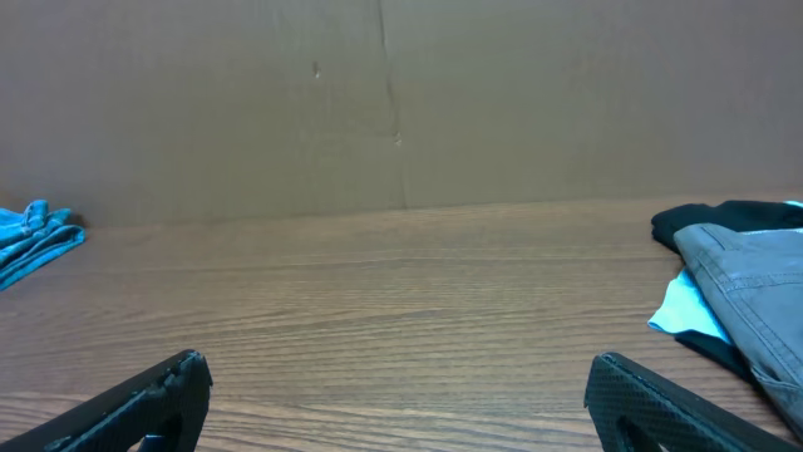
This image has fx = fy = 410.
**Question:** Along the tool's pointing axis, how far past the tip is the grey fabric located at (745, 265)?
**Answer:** 21.9 cm

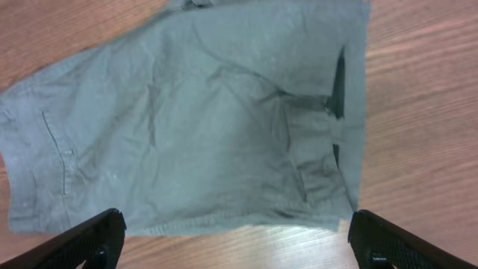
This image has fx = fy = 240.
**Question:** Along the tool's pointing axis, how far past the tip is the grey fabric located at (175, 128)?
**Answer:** 23.4 cm

